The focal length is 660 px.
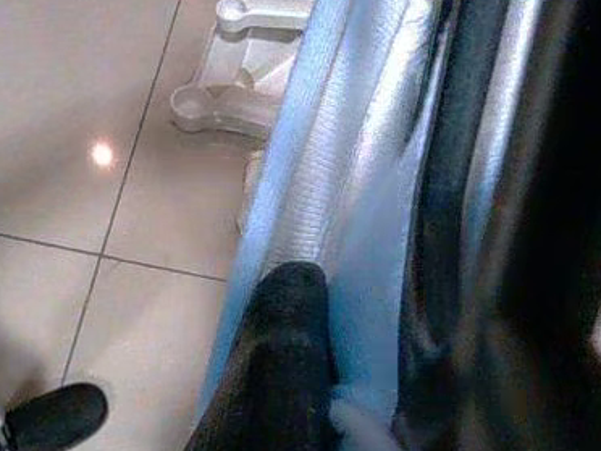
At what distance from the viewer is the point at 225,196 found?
87.1 centimetres

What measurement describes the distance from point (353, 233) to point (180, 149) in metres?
0.820

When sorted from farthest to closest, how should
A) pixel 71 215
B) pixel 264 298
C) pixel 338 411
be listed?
pixel 71 215
pixel 264 298
pixel 338 411

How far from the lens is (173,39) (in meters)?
0.984

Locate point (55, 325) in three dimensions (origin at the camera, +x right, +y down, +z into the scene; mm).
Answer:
(-293, 120, 755)

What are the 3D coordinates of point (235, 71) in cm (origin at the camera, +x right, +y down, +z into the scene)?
(-9.7, -22.1, 94.8)

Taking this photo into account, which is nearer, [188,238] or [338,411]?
[338,411]

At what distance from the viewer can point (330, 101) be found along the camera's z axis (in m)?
0.108

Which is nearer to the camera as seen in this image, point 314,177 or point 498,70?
point 498,70

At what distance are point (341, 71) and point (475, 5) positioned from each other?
0.076 ft

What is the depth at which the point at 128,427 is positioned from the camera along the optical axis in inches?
28.06

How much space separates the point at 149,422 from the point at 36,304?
0.656 ft

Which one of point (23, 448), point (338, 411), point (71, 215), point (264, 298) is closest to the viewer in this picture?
point (338, 411)

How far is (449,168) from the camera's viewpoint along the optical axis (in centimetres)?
8.5

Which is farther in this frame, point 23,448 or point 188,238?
point 188,238

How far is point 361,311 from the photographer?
0.086 meters

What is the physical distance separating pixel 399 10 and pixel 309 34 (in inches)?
0.59

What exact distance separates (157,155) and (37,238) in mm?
193

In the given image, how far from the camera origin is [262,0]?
96.2 centimetres

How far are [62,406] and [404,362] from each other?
704 millimetres

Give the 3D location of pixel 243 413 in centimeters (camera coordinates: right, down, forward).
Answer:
(-0.6, 1.9, 6.4)

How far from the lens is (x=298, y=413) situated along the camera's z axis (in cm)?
6.3

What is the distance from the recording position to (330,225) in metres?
0.103
